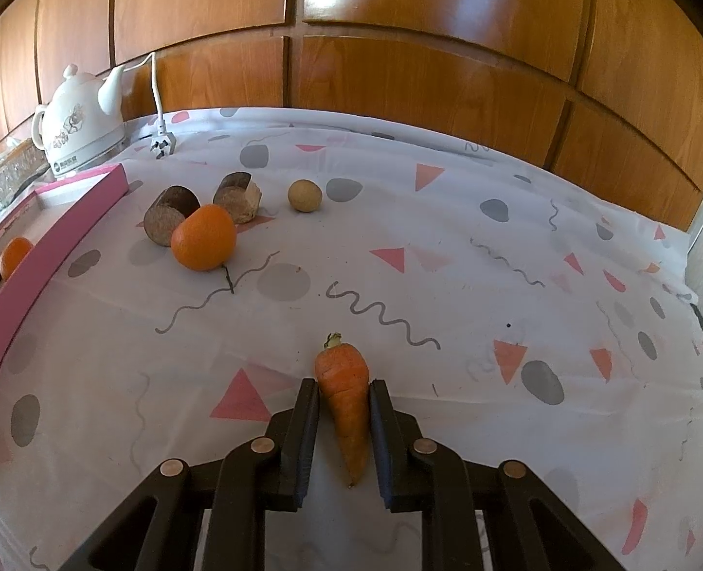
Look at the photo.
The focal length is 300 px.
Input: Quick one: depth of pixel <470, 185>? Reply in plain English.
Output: Maybe 25 cm.
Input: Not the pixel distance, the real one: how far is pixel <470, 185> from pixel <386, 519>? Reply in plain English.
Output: I get 26 cm.
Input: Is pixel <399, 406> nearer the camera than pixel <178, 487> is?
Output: No
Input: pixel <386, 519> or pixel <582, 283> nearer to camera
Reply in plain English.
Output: It's pixel <386, 519>.
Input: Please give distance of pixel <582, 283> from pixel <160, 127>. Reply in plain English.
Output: About 48 cm.
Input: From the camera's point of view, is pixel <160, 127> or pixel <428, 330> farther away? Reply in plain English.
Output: Pixel <160, 127> is deeper.
